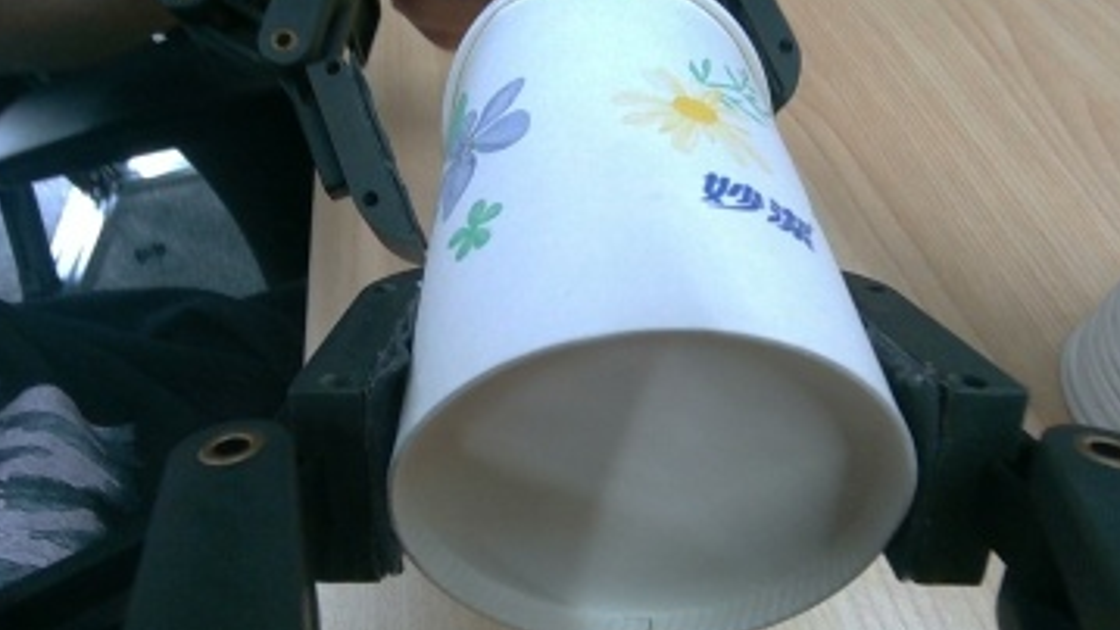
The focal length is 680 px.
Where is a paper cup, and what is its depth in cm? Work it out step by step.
Location: (656, 463)
Edges: (408, 397), (822, 232)
Size in pixels = √((822 - 408)² + (397 - 232)²) = 446 px
True size ≈ 4.8 cm
Distance from the camera = focal length × true size / size in pixels = 680 × 4.8 / 446 = 7.3 cm
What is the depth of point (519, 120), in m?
0.079
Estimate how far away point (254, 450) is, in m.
0.062
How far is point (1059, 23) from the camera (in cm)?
31.5
